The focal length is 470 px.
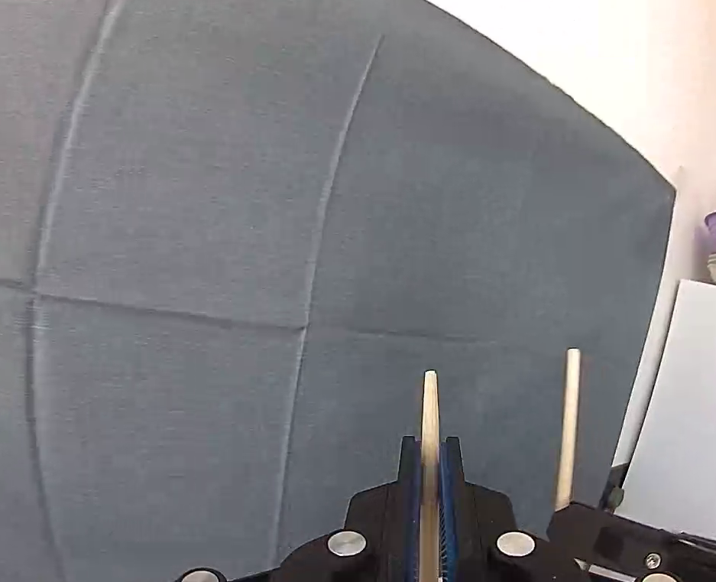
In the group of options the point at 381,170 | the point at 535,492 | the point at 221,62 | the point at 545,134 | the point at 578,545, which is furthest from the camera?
the point at 535,492

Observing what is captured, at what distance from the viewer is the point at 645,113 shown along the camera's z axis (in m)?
0.57

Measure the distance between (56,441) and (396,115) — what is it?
14.44 inches

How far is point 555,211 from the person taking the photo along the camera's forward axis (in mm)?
496

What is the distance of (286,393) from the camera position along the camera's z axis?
0.37 meters

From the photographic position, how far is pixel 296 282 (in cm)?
35.8

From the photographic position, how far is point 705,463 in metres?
0.59

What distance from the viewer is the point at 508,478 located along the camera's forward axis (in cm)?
53.5

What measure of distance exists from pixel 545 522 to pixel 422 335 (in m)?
0.42

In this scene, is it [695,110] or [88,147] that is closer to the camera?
[88,147]

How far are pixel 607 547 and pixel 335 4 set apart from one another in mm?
394

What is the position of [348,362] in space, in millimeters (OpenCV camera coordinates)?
(-9, 59, 391)

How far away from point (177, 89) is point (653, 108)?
651 millimetres

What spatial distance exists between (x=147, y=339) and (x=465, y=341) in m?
0.30

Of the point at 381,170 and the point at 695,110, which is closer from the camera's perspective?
the point at 381,170

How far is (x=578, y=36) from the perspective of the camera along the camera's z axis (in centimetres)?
47.1

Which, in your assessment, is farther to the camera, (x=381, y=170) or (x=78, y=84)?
(x=381, y=170)

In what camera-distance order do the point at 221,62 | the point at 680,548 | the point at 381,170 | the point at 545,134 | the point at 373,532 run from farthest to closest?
1. the point at 545,134
2. the point at 381,170
3. the point at 221,62
4. the point at 680,548
5. the point at 373,532

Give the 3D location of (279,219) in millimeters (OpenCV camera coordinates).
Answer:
(-59, -53, 345)

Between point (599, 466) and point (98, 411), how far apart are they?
0.72 m

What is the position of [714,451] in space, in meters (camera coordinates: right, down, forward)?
(0.590, 0.260, 0.585)

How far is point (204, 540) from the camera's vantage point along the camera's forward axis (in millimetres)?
346

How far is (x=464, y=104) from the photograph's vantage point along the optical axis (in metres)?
0.41
